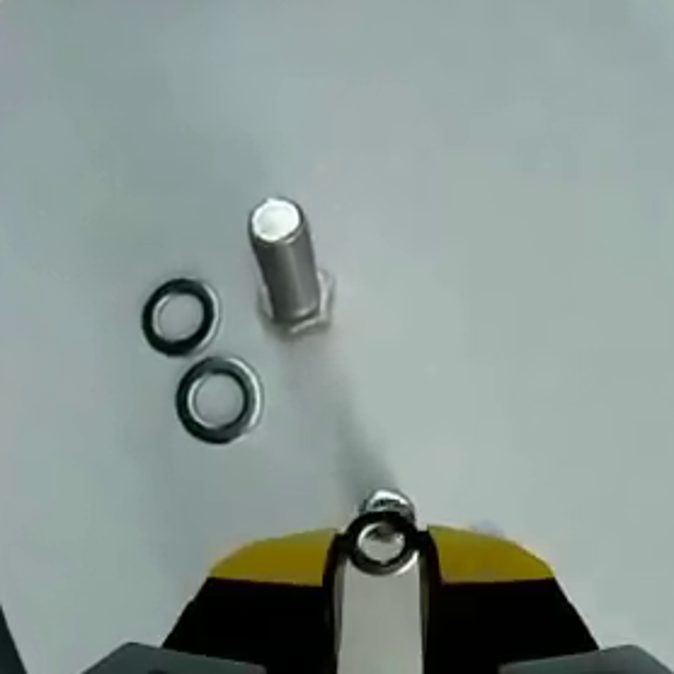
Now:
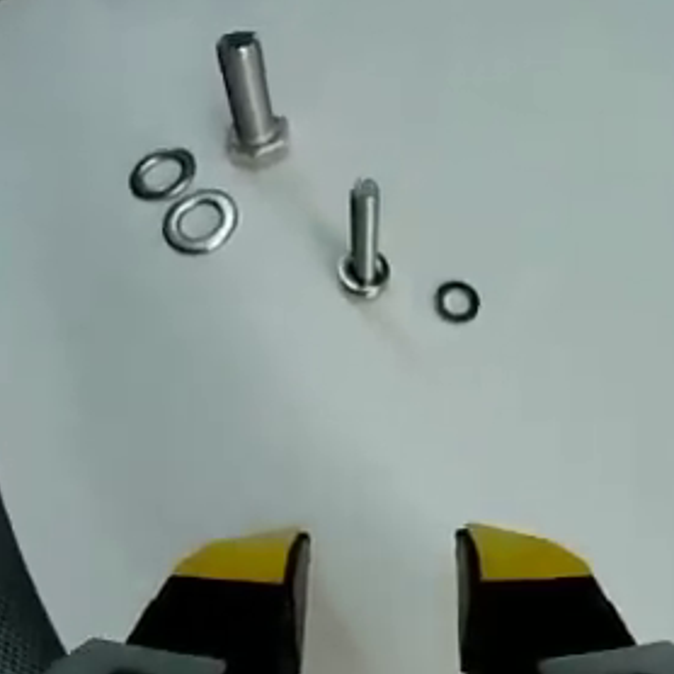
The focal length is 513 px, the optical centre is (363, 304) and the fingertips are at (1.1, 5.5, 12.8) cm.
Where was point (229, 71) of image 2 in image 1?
[266, 255]
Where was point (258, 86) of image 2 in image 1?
[302, 265]
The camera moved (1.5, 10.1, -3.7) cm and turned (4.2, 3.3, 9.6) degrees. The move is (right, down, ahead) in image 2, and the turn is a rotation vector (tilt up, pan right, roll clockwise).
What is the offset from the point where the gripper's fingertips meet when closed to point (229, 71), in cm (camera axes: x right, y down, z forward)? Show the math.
Same point in image 1: (266, 255)
Lens distortion: too large to triangulate
Estimated depth ≈ 19.6 cm
Right of the camera ≈ -5.7 cm
Down from the camera ≈ -9.9 cm
Offset = (right, down, depth) - fingertips = (-5.7, -9.9, 19.6) - (1.1, 5.5, 12.8) = (-6.8, -15.4, 6.8) cm
Is that point where the fingertips would close? no
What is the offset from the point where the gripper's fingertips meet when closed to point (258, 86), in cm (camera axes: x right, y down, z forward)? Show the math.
Same point in image 1: (302, 265)
Lens distortion: too large to triangulate
Estimated depth ≈ 20.6 cm
Right of the camera ≈ -4.6 cm
Down from the camera ≈ -9.5 cm
Offset = (right, down, depth) - fingertips = (-4.6, -9.5, 20.6) - (1.1, 5.5, 12.8) = (-5.7, -15.0, 7.8) cm
Is that point where the fingertips would close? no
